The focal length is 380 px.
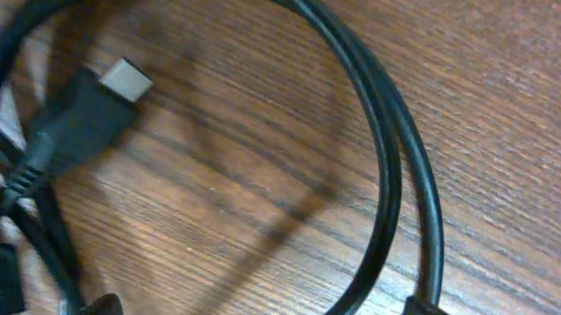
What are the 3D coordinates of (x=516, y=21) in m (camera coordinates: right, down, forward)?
(0.073, -0.042, 0.122)

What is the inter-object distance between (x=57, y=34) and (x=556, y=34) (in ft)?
0.513

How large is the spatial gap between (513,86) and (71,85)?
0.444ft

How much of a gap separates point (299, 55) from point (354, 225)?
2.29 inches

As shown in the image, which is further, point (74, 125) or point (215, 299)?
point (215, 299)

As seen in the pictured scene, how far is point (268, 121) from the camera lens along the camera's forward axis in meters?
0.123

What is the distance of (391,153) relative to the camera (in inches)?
4.80

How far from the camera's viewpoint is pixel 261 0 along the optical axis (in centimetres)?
11.9

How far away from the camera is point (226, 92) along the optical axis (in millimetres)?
122

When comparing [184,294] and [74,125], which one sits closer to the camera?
[74,125]

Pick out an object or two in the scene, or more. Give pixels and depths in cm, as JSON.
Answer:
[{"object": "black plug", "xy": [84, 112], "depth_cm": 10.8}]

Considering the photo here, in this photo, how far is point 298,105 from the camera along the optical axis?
0.123 m

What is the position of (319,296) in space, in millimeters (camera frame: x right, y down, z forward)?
(13, 48, 131)

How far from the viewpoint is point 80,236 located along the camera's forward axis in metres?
0.126

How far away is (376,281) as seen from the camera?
131mm

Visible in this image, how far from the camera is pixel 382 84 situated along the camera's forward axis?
4.74 inches

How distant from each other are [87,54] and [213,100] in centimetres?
4.3
